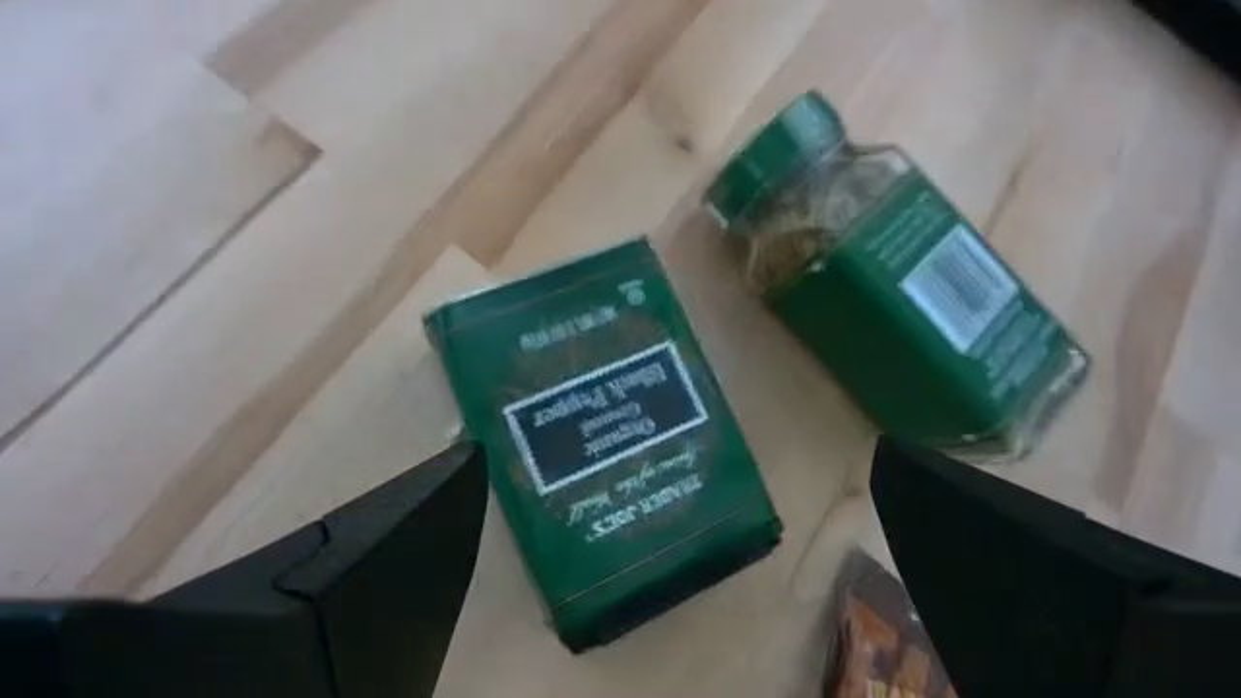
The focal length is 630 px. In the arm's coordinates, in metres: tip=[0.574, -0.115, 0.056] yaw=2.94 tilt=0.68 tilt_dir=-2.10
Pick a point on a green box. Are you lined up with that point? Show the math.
Green box: at (611, 456)
Going straight down, the gripper lands at: (635, 482)
Error right in the image: about -0.005 m
Error up in the image: about 0.005 m
Image right, in the arm's axes = (cos(yaw), sin(yaw)) = (cos(2.94), sin(2.94)) = (-0.980, 0.200)
Image up, in the arm's axes = (-sin(yaw), cos(yaw)) = (-0.200, -0.980)
Move = error right * image right + error up * image up = -0.005 * (-0.980, 0.200) + 0.005 * (-0.200, -0.980) = (0.004, -0.006) m
Goal = tip + move = (0.574, -0.115) + (0.004, -0.006) = (0.578, -0.121) m
Length of the move = sqrt(0.004^2 + (-0.006)^2) = 0.007 m
Lined up (within 0.02 m)? 0.007 < 0.02, so yes
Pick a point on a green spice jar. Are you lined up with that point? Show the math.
Green spice jar: at (900, 291)
Going straight down, the gripper lands at: (635, 482)
Error right in the image: about 0.065 m
Error up in the image: about 0.046 m
Image right, in the arm's axes = (cos(yaw), sin(yaw)) = (cos(2.94), sin(2.94)) = (-0.980, 0.200)
Image up, in the arm's axes = (-sin(yaw), cos(yaw)) = (-0.200, -0.980)
Move = error right * image right + error up * image up = 0.065 * (-0.980, 0.200) + 0.046 * (-0.200, -0.980) = (-0.073, -0.032) m
Goal = tip + move = (0.574, -0.115) + (-0.073, -0.032) = (0.501, -0.147) m
Length of the move = sqrt((-0.073)^2 + (-0.032)^2) = 0.080 m
Lined up (within 0.02 m)? 0.080 >= 0.02, so no
